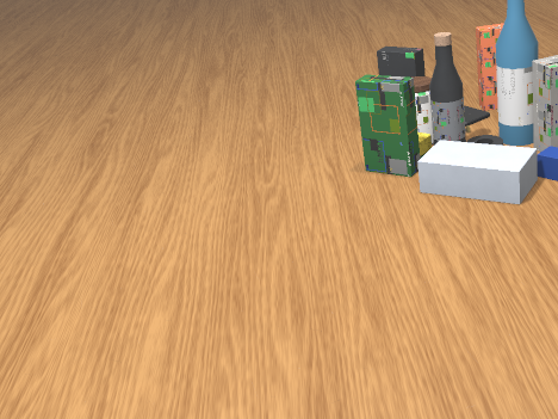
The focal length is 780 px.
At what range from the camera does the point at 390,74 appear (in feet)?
5.060

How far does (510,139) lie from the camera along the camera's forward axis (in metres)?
1.433

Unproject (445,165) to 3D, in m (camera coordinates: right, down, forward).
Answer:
(0.275, -0.073, 1.268)

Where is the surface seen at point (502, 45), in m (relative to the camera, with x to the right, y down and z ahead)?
(0.401, -0.294, 1.367)

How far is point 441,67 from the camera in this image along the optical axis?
1.353 m

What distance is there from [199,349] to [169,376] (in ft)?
0.191

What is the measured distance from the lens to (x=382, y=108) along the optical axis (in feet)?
4.435

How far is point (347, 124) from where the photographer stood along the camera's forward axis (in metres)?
1.671

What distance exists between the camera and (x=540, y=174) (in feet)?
4.254

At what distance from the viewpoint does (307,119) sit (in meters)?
1.737

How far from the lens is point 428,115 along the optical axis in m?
1.466

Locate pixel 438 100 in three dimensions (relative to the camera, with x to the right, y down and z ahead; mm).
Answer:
(284, -194, 1372)

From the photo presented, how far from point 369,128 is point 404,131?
0.073 meters

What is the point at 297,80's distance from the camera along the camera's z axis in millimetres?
2020
